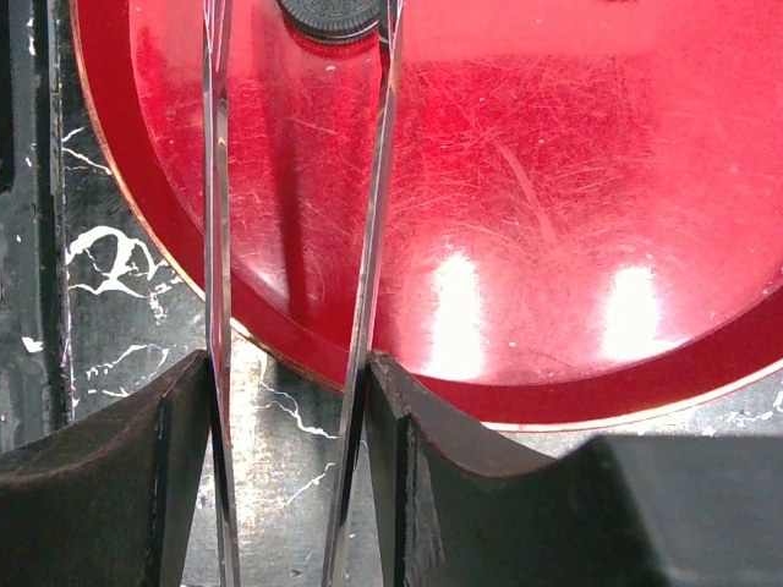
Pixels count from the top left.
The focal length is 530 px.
Q1. Need depth of the red tray seen at (606, 278) from the camera. Write numbers in words.
A1. One hundred eighty-seven millimetres

Q2. gripper has to go right for the red tray seen at (606, 278)?
A2. Yes

